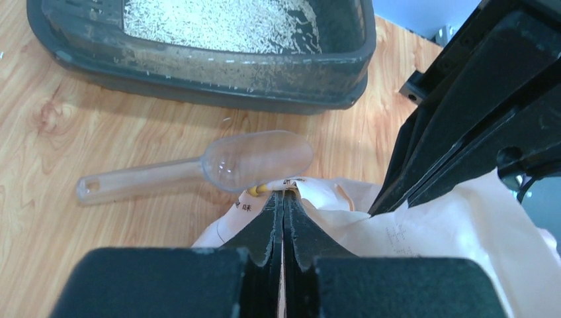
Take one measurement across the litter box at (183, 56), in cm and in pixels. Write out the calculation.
Actual span ≈ 29.7 cm
Endpoints: (53, 56), (370, 56)
Span in pixels = 370 - 53 = 317 px
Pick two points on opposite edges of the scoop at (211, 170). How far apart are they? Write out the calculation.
Actual span ≈ 24.8 cm
Endpoints: (91, 204), (308, 144)
Span in pixels = √((308 - 91)² + (204 - 144)²) = 225 px
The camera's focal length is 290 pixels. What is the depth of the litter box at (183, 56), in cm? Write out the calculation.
Distance from the camera = focal length · actual span / span in pixels = 290 · 29.7 / 317 = 27.2 cm
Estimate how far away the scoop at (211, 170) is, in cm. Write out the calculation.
Distance from the camera = focal length · actual span / span in pixels = 290 · 24.8 / 225 = 32.0 cm
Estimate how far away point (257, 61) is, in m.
0.272
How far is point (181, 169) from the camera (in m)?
0.271
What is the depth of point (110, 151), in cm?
29.2
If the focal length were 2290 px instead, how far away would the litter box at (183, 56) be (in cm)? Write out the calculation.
Distance from the camera = focal length · actual span / span in pixels = 2290 · 29.7 / 317 = 214.6 cm
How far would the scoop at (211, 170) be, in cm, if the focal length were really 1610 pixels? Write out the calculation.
Distance from the camera = focal length · actual span / span in pixels = 1610 · 24.8 / 225 = 177.5 cm
